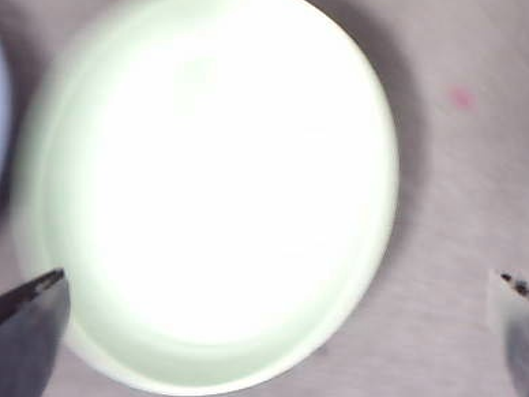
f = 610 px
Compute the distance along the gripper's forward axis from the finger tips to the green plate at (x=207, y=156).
approx. 18.8cm
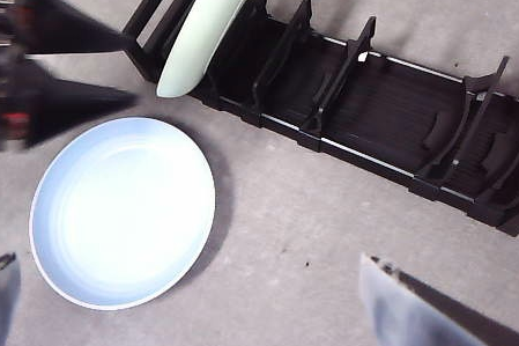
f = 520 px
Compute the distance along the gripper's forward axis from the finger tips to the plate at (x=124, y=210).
approx. 37.8cm
